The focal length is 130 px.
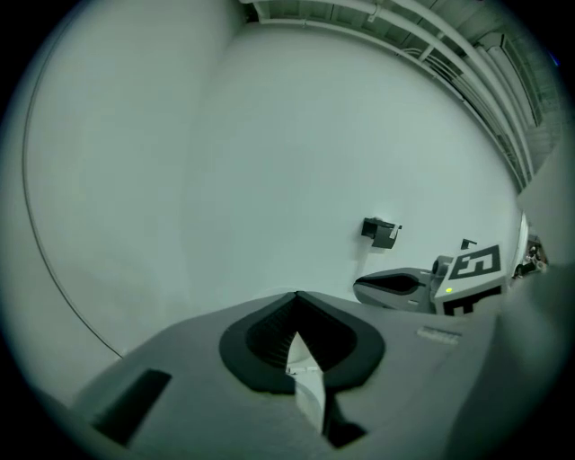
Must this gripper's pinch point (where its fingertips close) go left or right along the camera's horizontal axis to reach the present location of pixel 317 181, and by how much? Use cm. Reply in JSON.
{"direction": "right", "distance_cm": 12.8}

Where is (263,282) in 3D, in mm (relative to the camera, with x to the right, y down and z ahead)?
(-146, 303, 729)

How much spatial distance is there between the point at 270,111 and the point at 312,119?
21.6 centimetres

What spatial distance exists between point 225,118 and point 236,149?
0.215 m

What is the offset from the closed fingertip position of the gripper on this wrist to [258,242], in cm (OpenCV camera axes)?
(-16.9, 1.4, 57.8)

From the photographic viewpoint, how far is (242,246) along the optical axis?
0.693m

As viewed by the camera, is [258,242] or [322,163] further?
[258,242]

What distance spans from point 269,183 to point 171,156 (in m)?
0.532

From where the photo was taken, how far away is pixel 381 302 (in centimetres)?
13.9

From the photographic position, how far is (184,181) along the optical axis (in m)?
0.633

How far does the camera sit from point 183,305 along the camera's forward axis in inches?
27.36

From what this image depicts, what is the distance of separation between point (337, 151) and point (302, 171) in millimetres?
206

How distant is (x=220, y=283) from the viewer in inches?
29.06

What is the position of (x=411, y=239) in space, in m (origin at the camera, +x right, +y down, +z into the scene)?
(0.744, 0.064, 0.667)

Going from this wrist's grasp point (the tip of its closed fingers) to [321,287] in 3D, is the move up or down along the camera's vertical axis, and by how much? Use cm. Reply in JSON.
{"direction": "down", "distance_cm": 27.8}

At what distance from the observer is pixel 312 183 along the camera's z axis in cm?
63.1

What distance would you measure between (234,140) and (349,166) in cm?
59.8

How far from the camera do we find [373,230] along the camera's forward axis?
0.604 m

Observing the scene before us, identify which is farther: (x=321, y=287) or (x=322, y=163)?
(x=321, y=287)

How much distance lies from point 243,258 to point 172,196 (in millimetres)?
509

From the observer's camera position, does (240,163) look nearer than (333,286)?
Yes

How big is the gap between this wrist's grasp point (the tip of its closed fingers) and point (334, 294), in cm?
75.5

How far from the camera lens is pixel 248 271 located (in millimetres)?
718

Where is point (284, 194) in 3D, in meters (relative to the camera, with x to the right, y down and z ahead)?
(-0.025, -0.168, 0.642)

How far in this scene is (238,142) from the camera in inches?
23.53
